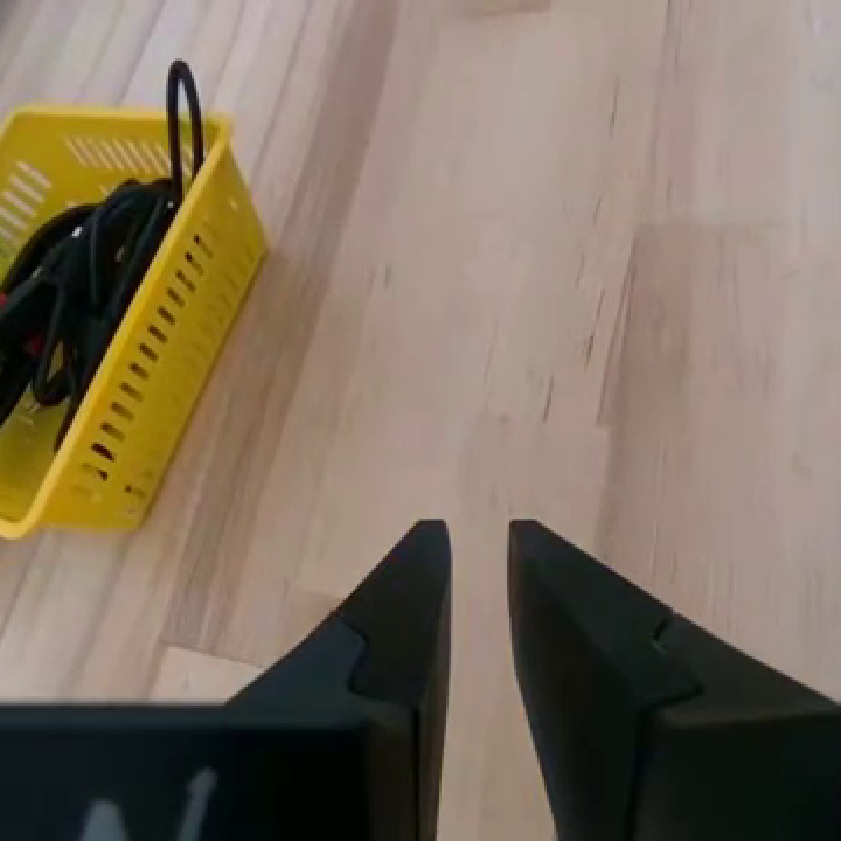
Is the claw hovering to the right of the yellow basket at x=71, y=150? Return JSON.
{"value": true}
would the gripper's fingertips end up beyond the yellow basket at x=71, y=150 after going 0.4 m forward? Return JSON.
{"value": true}
